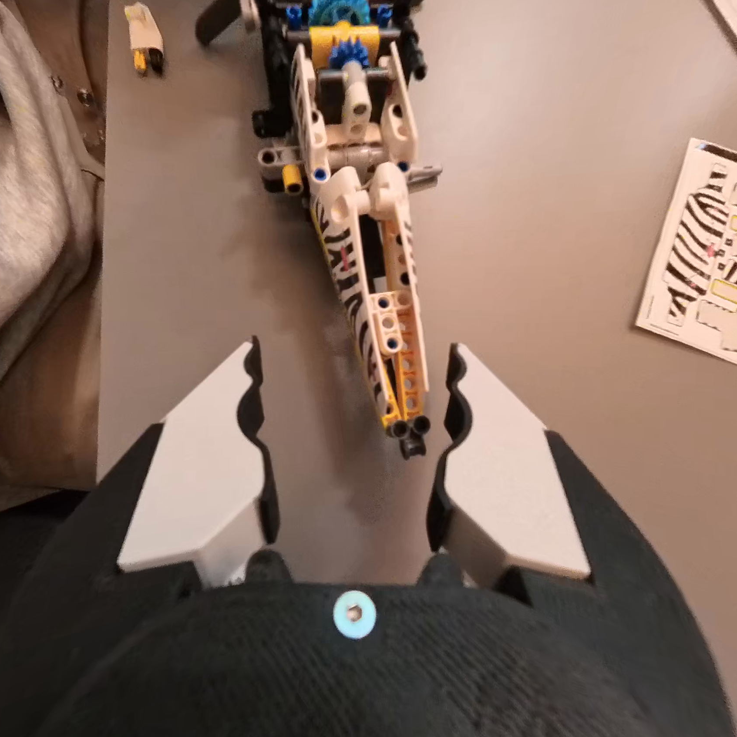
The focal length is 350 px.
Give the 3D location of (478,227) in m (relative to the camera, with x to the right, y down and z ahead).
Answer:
(0.055, -0.072, 0.183)

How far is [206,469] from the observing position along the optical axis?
75 mm

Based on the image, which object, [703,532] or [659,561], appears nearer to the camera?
[659,561]

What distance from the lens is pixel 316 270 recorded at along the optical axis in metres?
0.177

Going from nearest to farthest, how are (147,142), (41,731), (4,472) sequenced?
(41,731), (147,142), (4,472)

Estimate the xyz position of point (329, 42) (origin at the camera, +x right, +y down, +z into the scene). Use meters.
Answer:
(-0.014, -0.111, 0.120)

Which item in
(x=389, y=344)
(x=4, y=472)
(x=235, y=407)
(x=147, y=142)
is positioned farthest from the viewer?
(x=4, y=472)

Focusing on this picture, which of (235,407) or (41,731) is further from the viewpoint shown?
(235,407)

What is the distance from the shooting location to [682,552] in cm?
17.9

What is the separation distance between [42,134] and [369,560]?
30.1 centimetres

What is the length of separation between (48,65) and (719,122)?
0.421 metres

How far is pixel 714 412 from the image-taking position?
0.184 metres

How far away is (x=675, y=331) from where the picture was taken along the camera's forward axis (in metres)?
0.184

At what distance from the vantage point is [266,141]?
0.179 meters

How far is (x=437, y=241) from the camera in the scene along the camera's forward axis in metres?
0.181

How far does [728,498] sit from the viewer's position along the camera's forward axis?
18.2 cm

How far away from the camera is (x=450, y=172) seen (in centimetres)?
18.3

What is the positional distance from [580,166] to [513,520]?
19.7cm

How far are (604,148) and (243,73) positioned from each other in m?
0.191

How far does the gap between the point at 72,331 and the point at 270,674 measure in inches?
11.40

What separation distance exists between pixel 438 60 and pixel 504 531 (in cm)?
22.6

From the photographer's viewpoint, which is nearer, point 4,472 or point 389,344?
point 389,344

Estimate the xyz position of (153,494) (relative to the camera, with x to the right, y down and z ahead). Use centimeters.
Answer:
(-4.4, 2.6, 6.9)
